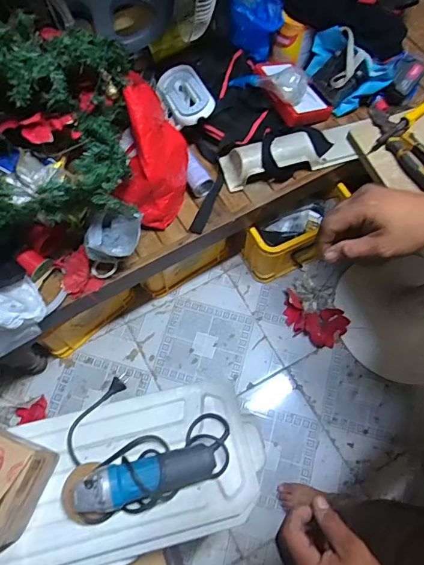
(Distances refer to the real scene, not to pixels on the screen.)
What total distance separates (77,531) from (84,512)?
2.62 inches

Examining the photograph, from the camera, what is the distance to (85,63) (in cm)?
93.8

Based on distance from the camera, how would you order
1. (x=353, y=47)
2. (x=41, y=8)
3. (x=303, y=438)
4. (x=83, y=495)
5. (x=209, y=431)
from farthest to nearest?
(x=303, y=438)
(x=353, y=47)
(x=41, y=8)
(x=209, y=431)
(x=83, y=495)

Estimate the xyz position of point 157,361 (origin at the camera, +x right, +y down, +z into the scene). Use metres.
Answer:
(-0.182, 0.265, 1.452)

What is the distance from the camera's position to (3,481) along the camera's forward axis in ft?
2.193

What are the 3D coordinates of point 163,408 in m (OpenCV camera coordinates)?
(-0.097, 0.253, 0.873)

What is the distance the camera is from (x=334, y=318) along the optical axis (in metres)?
1.471

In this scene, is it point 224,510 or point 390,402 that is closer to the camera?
point 224,510

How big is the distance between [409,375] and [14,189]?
131.6 centimetres

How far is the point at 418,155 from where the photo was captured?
87.4 cm

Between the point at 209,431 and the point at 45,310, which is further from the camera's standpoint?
the point at 45,310

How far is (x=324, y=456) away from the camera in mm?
1330

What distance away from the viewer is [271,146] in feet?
4.091

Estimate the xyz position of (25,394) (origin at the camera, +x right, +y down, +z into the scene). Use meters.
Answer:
(-0.611, 0.367, 1.419)

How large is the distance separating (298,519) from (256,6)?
1.381 meters

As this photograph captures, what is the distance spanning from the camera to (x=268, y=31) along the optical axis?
1310mm

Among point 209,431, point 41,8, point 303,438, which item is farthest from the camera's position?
point 303,438

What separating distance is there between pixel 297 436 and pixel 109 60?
1.165m

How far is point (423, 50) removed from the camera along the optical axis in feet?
4.462

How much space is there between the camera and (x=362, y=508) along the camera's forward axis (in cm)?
76.3

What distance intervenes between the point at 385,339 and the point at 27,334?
109.6cm

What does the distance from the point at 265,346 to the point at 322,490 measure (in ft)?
1.530
